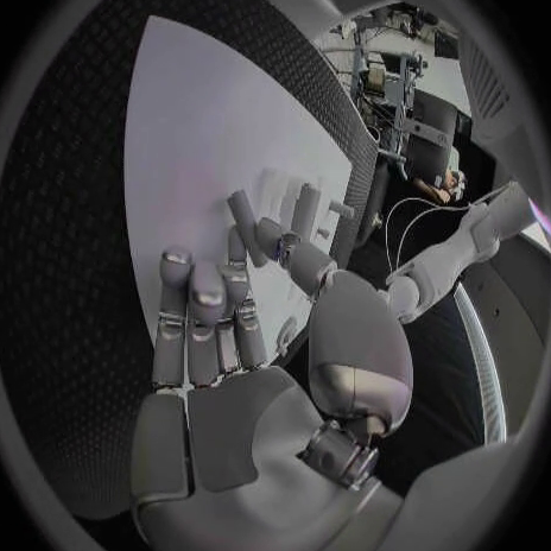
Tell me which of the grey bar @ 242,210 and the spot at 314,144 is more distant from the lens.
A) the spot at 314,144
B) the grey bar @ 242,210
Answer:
A)
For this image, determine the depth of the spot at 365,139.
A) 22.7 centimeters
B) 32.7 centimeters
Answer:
B)
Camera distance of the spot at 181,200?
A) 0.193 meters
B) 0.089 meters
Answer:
B)
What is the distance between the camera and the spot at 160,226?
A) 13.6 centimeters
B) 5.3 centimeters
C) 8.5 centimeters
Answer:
C)
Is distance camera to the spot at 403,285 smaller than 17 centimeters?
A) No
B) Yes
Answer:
A)
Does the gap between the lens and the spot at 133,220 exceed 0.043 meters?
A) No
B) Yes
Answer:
B)
